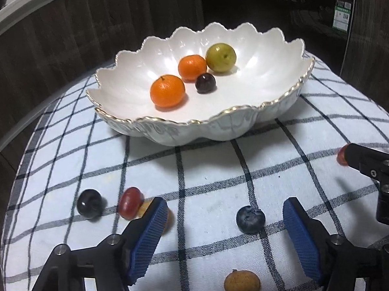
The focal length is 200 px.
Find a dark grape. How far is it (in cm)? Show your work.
Pixel: (205, 82)
Edges: (196, 87), (215, 79)
Size in pixels = √((215 − 196)² + (87 − 79)²) = 21 px
True size ≈ 2.8 cm
Distance = focal length × true size / size in pixels = 200 × 2.8 / 21 = 26.7 cm
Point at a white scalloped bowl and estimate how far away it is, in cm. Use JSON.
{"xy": [227, 129], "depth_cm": 15.4}
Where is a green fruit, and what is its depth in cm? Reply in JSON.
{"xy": [221, 56], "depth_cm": 27.3}
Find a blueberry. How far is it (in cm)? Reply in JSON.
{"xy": [250, 219], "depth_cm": 13.5}
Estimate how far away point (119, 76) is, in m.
0.255
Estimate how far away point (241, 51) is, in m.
0.311
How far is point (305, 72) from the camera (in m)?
0.185
